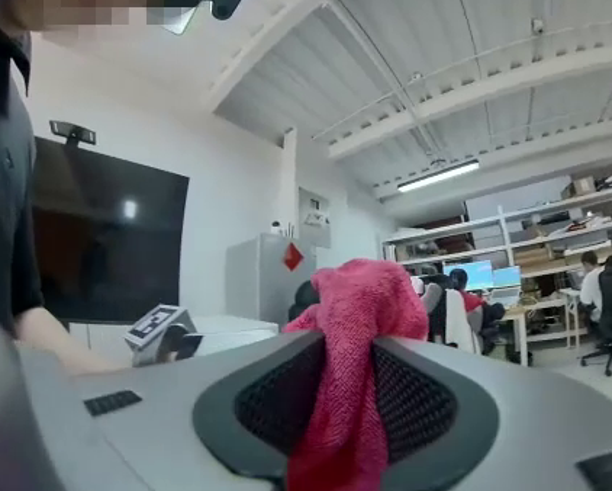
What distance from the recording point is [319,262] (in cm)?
231.0

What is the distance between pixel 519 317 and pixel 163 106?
351.4 centimetres

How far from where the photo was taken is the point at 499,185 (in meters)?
2.482

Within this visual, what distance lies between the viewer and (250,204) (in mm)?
2044

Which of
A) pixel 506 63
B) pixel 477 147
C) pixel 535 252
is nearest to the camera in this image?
pixel 506 63

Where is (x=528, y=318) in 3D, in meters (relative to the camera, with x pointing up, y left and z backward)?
(-1.117, -2.959, -2.004)

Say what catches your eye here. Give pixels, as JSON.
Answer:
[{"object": "cloth", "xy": [347, 385]}]

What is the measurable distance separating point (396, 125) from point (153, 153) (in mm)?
2219

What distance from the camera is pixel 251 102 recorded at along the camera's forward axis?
77.85 inches

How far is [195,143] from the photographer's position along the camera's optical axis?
5.618ft

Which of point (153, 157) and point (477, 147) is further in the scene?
point (477, 147)

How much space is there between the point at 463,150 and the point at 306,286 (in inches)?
113.50

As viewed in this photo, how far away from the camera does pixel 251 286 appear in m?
1.434

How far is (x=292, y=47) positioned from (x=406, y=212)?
340.3 cm

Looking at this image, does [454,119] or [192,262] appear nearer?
[192,262]

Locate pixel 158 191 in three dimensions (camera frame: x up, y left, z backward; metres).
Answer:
(0.238, 0.701, -0.955)

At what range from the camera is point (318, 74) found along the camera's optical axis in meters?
1.613

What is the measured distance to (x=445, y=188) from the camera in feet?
10.197
